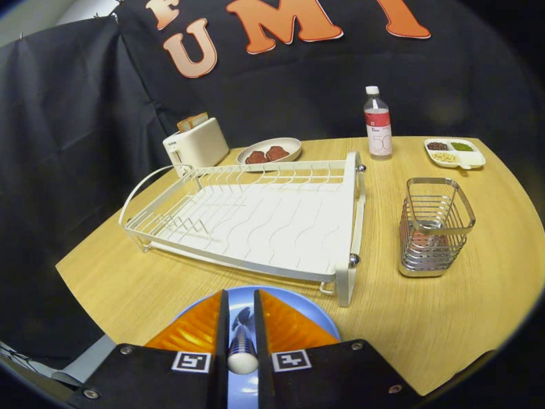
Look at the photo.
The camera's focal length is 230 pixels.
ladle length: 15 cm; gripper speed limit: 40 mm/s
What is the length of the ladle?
The ladle is 15 cm long.

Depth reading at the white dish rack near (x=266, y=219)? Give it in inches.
15.9

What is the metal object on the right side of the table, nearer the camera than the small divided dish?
A metal wire basket

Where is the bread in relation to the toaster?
The bread is in the toaster, sticking out of the top.

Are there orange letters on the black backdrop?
Yes, there are.

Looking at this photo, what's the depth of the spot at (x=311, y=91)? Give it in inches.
26.0

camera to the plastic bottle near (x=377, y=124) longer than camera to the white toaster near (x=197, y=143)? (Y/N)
N.

